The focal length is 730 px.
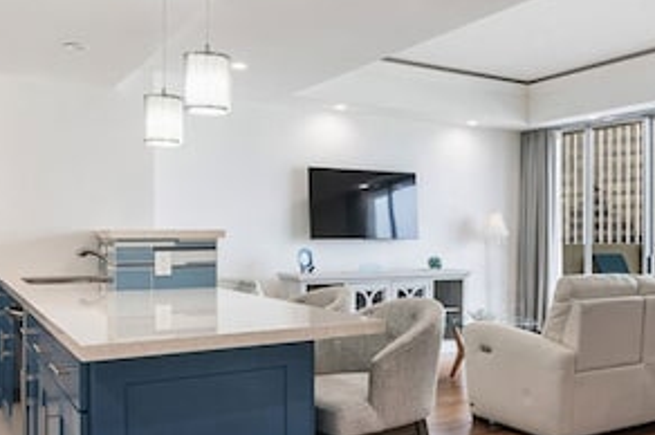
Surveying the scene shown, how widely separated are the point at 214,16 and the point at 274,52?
871 mm

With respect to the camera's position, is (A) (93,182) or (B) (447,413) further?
(A) (93,182)

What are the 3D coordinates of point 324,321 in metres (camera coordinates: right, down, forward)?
(0.00, 0.34, 2.41)

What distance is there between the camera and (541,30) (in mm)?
6082

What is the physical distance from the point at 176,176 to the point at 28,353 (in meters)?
3.62

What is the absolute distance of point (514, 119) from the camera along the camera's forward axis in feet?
27.0

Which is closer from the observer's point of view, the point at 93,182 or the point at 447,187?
the point at 93,182

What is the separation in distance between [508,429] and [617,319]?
1031 millimetres

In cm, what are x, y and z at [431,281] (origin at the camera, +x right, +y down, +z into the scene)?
(112, 67, 764)

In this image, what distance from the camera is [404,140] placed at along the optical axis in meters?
8.12

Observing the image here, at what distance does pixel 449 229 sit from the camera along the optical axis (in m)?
8.36

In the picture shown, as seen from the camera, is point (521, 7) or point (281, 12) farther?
point (521, 7)

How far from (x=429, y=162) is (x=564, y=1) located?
10.6ft

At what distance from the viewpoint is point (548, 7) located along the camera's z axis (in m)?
5.43

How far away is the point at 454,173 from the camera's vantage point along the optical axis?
27.6ft

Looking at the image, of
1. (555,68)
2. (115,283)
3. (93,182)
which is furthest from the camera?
(555,68)

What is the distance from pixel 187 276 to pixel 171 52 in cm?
151

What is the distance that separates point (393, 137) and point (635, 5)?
10.8 feet

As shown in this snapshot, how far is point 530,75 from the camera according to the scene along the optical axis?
7887mm

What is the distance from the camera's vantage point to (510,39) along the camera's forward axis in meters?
6.42

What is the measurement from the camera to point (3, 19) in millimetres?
4386

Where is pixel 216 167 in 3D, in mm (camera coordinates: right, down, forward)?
(-989, -468, 7240)

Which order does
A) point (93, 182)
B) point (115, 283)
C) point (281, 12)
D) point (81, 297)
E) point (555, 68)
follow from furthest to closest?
point (555, 68)
point (93, 182)
point (115, 283)
point (281, 12)
point (81, 297)
